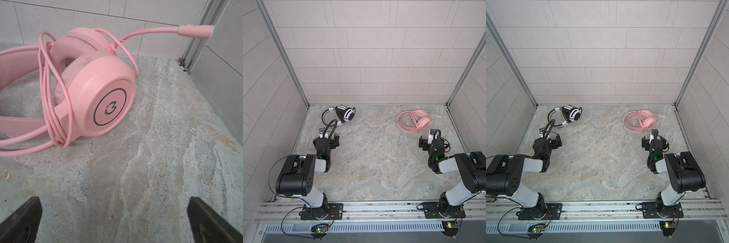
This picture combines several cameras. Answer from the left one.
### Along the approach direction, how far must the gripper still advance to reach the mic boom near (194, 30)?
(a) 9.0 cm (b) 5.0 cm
(a)

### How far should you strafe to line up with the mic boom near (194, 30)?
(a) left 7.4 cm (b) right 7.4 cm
(b)

